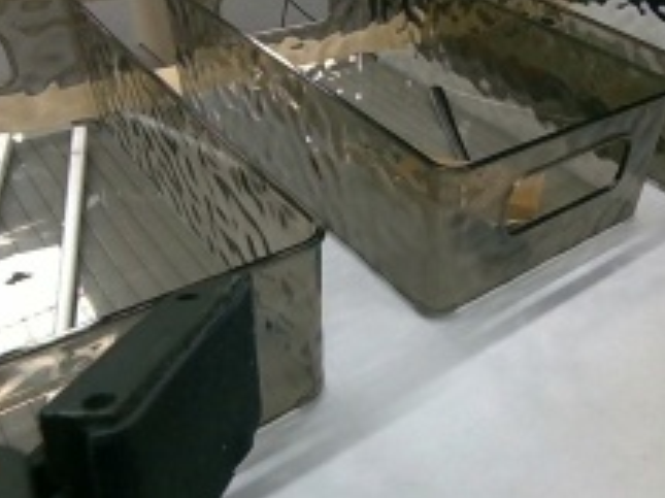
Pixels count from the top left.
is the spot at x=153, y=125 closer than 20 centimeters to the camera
No.

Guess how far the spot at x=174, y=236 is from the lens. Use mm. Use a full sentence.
From where the picture was taken, the spot at x=174, y=236 is about 336 millimeters away.

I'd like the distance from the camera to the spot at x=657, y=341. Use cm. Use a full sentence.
Measured from the camera, the spot at x=657, y=341 is 27.3 centimeters away.

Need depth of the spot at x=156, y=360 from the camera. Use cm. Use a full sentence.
From the viewpoint of this photo, the spot at x=156, y=360 is 7.7 centimeters away.

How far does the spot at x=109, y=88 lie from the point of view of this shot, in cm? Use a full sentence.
The estimated depth of the spot at x=109, y=88 from the camera is 37.5 centimeters.

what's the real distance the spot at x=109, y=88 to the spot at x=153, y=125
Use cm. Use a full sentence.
Measured point to point, the spot at x=109, y=88 and the spot at x=153, y=125 are 6.1 centimeters apart.

